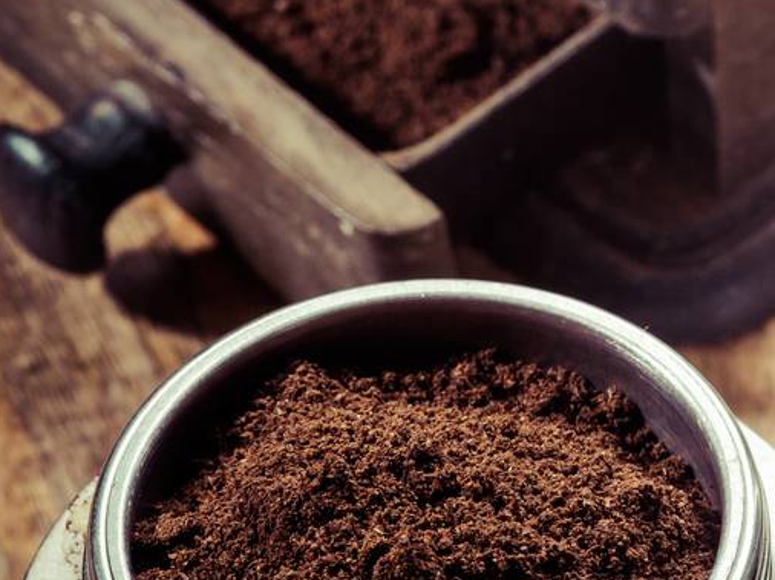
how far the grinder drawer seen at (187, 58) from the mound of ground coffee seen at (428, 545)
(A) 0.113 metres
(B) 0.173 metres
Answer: (A)
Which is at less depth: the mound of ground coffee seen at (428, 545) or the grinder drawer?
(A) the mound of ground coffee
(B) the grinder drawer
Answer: (A)
